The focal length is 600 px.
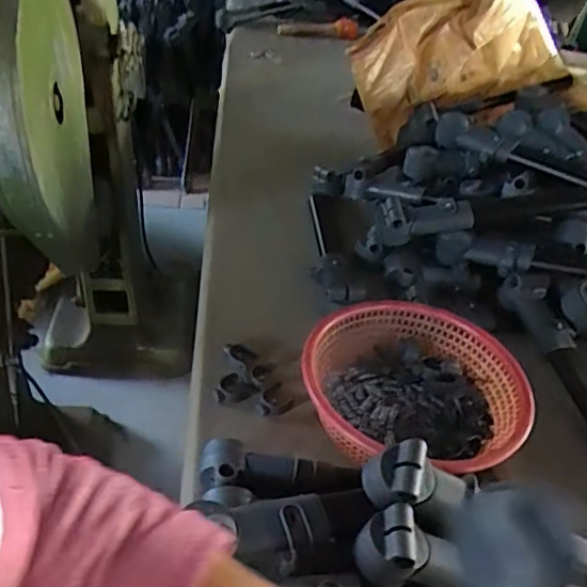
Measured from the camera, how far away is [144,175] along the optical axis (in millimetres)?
2777

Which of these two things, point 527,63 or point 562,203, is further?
point 527,63

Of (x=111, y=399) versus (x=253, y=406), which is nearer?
(x=253, y=406)

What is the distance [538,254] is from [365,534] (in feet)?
2.297

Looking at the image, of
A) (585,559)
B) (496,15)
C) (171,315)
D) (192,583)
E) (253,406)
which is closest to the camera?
(192,583)

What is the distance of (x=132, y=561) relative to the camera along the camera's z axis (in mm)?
292

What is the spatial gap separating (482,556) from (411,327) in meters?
0.646

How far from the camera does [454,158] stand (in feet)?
4.140

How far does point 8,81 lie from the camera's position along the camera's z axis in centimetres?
87.0

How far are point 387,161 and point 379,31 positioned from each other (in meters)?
0.341

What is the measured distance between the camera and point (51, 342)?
185.3 centimetres

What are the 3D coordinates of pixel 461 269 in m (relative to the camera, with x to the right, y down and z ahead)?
(0.294, -0.038, 1.082)

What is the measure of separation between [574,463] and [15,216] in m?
0.956

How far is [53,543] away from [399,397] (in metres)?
0.671

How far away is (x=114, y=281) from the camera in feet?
5.732

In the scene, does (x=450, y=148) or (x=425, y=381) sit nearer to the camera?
(x=425, y=381)

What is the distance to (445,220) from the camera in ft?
3.577

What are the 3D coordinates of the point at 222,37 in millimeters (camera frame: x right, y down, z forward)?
(-283, -986, 2450)

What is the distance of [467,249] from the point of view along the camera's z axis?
3.576 ft

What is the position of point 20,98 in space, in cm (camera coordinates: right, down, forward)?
(-39.7, -28.0, 88.9)

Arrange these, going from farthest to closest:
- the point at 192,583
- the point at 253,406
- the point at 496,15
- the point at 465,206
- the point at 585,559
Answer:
the point at 496,15, the point at 465,206, the point at 253,406, the point at 585,559, the point at 192,583

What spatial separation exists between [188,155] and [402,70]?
143.5 cm

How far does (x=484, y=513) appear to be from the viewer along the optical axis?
31.3cm
